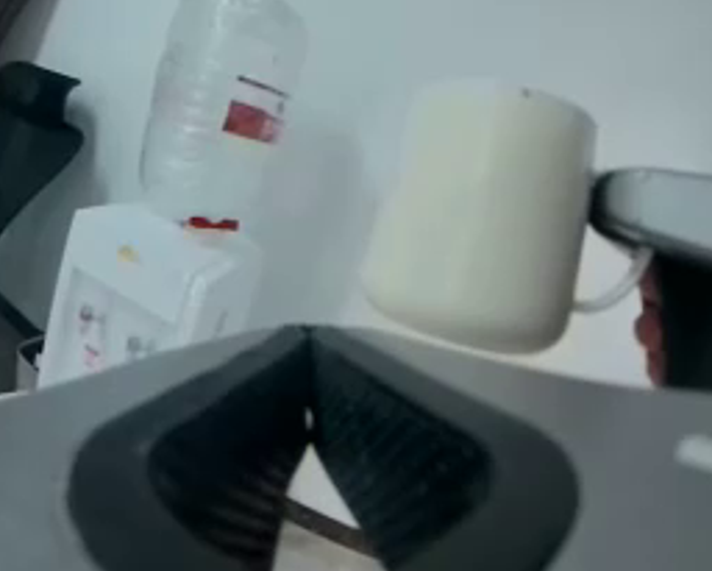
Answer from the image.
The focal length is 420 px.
Is the separation between the spot at (346, 135) and the camera under 200 centimetres? Answer: yes
I need the actual distance from the spot at (31, 352) to the spot at (346, 135), not the on-screen one. Roughly is fine. Answer: The direct distance between the spot at (31, 352) and the spot at (346, 135) works out to 112 centimetres.
distance from camera to the spot at (312, 48)? Roughly is fine. Answer: The spot at (312, 48) lies at roughly 93 centimetres from the camera.
Need to know the nearer one: the spot at (4, 263) or the spot at (513, 4). Answer: For the spot at (4, 263) versus the spot at (513, 4), closer to the camera is the spot at (513, 4).
Range to the spot at (184, 23)? Roughly is fine. Answer: From where the picture was taken, the spot at (184, 23) is about 58 centimetres away.
Which has the larger distance to the camera, the spot at (279, 449) or the spot at (31, 352)? Answer: Of the spot at (279, 449) and the spot at (31, 352), the camera is farther from the spot at (31, 352).
How long would a straight line from the spot at (312, 48) to the spot at (184, 23) be? Roughly is fine. Answer: As the crow flies, the spot at (312, 48) to the spot at (184, 23) is 43 centimetres.
